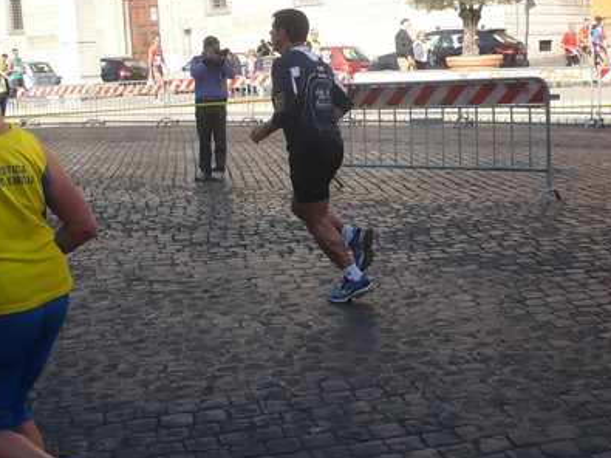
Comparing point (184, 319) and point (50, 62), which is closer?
point (184, 319)

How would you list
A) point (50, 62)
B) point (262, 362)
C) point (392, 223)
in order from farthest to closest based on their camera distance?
point (50, 62), point (392, 223), point (262, 362)

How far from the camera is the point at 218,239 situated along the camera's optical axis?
9118mm

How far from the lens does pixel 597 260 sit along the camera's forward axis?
7635mm

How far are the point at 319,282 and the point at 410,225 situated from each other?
236 cm

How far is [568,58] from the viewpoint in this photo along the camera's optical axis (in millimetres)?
34924

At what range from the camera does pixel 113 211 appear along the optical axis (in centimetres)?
1100

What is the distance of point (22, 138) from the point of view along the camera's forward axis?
11.0 feet

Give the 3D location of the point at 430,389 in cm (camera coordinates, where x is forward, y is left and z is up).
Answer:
(500, -58, -74)

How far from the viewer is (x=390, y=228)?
9381 millimetres

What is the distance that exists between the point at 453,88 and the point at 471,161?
242 centimetres

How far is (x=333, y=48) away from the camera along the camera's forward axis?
3382cm

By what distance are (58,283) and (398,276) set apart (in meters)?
4.28

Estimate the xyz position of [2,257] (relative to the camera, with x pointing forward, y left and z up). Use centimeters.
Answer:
(326, 92, -9)

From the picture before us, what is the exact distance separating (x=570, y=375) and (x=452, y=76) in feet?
66.0

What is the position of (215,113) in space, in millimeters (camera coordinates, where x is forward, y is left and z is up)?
(13059, 1097, 1410)

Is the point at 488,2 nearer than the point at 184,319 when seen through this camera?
No

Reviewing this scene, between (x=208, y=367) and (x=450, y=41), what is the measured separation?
30754mm

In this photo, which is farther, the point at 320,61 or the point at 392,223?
the point at 392,223

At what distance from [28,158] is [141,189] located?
9.49 m

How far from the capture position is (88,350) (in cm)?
585

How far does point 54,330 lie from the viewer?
11.3ft

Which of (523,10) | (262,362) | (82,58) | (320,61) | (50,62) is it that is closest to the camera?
(262,362)
